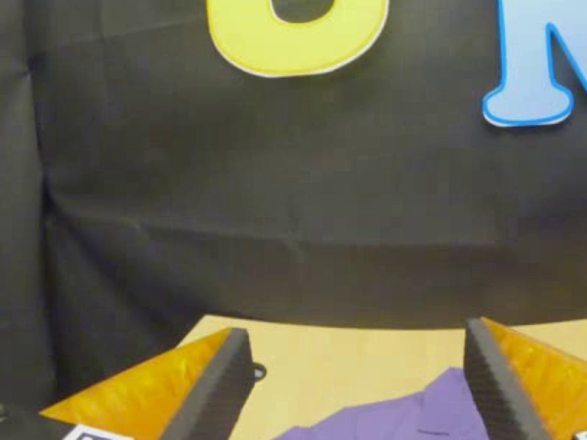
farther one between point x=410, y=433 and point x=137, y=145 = point x=137, y=145
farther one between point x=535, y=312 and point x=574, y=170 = point x=535, y=312
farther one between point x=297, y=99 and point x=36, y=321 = point x=36, y=321
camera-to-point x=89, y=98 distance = 892 mm
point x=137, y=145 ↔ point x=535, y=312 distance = 809 mm
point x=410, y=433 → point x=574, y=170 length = 459 mm
